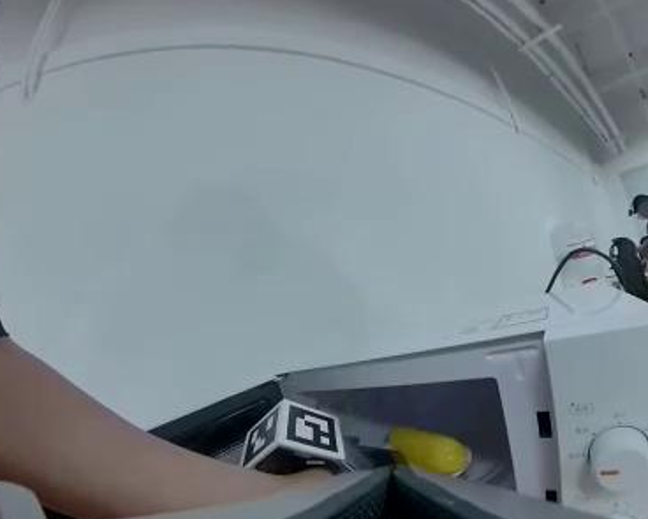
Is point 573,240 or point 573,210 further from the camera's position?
point 573,210

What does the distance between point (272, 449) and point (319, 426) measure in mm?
55

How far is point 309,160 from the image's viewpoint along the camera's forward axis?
85.2 centimetres

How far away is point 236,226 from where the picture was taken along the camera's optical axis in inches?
27.99

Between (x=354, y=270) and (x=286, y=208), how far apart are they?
258 mm

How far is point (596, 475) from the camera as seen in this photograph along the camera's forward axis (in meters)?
0.061

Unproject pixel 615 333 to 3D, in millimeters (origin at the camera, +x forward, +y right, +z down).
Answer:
(80, 145, 27)

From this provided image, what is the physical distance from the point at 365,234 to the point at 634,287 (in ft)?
6.561

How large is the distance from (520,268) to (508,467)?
1224 millimetres

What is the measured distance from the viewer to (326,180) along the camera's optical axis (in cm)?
85.2

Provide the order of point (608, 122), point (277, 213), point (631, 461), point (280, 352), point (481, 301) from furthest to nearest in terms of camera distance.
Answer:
point (608, 122)
point (481, 301)
point (277, 213)
point (280, 352)
point (631, 461)

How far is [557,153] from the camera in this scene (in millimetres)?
1929

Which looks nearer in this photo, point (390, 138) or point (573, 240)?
point (390, 138)

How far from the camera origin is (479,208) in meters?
1.116

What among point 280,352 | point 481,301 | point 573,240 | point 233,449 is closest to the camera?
point 233,449

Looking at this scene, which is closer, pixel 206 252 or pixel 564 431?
pixel 564 431

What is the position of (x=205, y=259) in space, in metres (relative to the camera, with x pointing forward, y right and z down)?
(0.657, -0.285, -0.008)

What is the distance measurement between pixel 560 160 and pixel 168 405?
3154 mm

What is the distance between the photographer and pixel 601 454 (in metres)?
0.065

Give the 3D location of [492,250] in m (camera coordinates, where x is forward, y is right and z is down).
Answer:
(1.067, 0.748, -0.076)

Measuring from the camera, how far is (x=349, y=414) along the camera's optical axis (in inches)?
16.60

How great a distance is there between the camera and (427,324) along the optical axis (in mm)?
816

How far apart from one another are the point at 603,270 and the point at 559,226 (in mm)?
430
